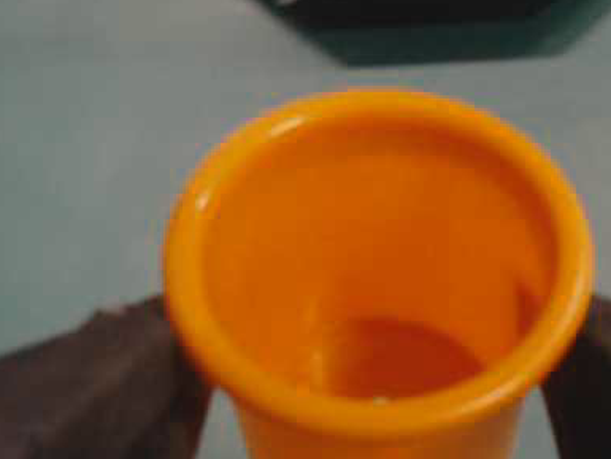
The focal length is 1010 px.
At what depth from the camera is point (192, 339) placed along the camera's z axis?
0.400 ft

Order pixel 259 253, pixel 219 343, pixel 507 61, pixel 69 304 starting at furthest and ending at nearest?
pixel 507 61, pixel 69 304, pixel 259 253, pixel 219 343

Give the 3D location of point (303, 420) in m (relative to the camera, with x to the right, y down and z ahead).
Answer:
(0.000, 0.022, 0.114)

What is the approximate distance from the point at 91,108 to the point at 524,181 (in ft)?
0.806

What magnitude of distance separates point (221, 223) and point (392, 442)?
1.68 inches

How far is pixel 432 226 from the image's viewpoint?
0.155 metres

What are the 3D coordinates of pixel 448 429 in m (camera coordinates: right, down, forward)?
(0.016, 0.023, 0.113)

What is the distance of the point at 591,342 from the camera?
12.3cm

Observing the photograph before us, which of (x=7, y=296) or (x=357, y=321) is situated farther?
(x=7, y=296)

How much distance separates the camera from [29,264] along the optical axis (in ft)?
1.027

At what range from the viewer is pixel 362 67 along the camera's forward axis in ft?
1.165

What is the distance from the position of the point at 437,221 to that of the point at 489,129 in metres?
0.019

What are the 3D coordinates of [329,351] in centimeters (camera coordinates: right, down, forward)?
(0.4, 2.0, 16.7)

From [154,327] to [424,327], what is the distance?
0.179ft

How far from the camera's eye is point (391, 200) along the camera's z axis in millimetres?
154

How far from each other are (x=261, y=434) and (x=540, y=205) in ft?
0.157

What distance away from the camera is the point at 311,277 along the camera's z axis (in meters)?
0.160

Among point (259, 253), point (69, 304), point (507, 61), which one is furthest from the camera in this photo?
point (507, 61)

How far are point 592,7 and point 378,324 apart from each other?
0.238 metres

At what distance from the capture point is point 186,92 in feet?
1.171

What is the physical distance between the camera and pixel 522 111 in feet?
1.087

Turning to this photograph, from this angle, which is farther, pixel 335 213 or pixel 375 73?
pixel 375 73
